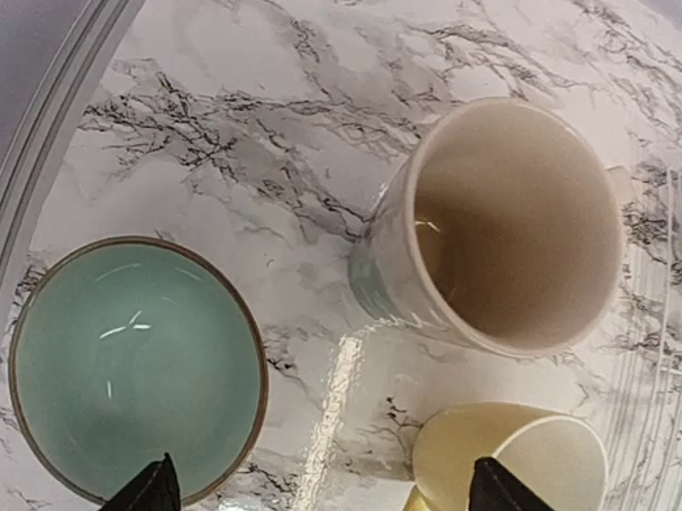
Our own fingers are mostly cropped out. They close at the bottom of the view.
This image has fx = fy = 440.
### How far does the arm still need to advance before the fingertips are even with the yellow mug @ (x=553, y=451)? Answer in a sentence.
Ignoring sideways offset, the yellow mug @ (x=553, y=451) is ahead of the fingertips along the gripper's pointing direction by 6.6 cm.

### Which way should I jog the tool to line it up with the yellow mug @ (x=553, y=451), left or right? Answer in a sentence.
To reach the yellow mug @ (x=553, y=451), the hand has to go right.

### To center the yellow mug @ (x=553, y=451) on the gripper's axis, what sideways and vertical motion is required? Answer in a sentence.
The sideways and vertical offset from the gripper's axis to the yellow mug @ (x=553, y=451) is 11.6 cm to the right and 7.8 cm down.

